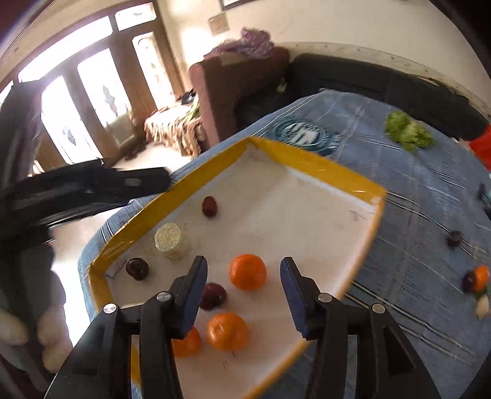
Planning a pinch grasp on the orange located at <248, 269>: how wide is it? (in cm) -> 3.4 cm
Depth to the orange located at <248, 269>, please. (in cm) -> That's 16.3 cm.
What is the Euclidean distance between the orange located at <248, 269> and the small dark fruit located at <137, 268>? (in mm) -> Around 130 mm.
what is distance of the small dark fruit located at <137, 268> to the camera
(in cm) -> The small dark fruit located at <137, 268> sits about 18.7 cm away.
